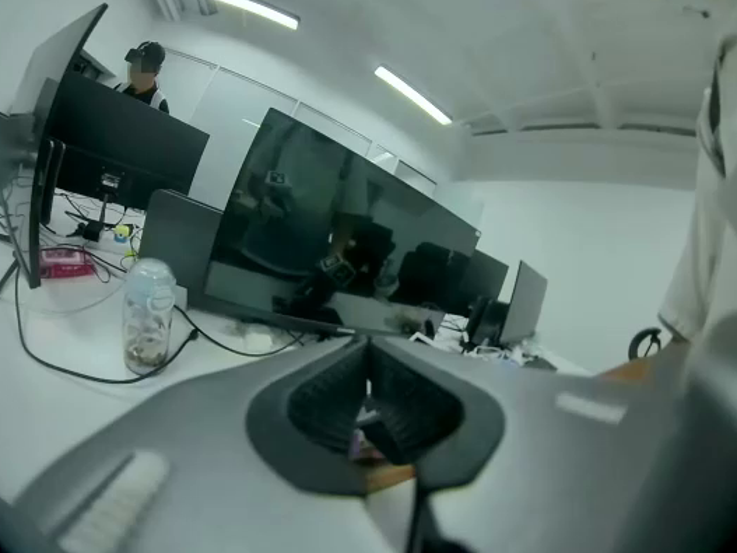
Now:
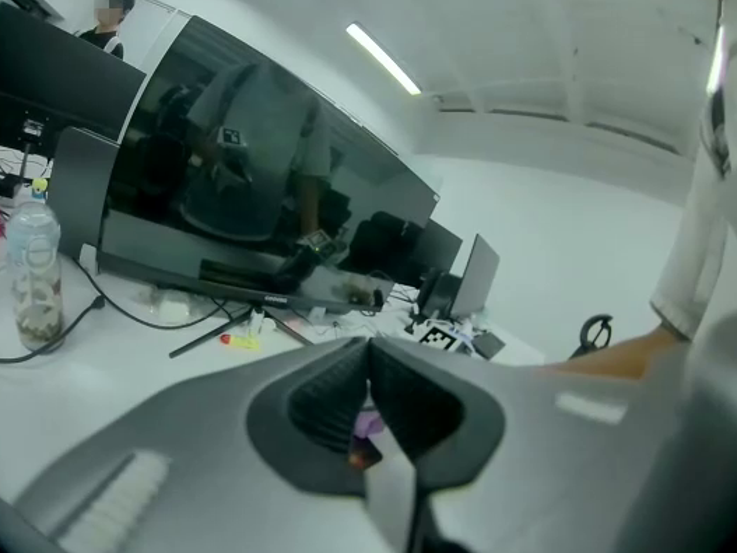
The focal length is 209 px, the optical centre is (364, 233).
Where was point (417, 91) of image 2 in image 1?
[448, 121]
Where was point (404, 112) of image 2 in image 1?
[439, 142]
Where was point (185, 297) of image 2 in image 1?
[267, 330]
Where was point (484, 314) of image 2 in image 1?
[535, 339]
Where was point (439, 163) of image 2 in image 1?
[479, 188]
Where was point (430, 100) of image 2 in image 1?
[461, 127]
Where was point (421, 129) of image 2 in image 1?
[456, 156]
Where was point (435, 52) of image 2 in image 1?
[460, 80]
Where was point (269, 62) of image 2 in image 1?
[336, 144]
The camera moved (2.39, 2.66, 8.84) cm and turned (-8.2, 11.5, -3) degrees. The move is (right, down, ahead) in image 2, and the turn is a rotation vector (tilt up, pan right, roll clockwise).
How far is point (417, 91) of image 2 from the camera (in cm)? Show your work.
In image 1: (448, 121)
Lens distortion: too large to triangulate
Estimated depth ≈ 259.5 cm
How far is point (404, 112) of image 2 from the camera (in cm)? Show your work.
In image 1: (439, 142)
Lens distortion: too large to triangulate
Estimated depth ≈ 350.6 cm
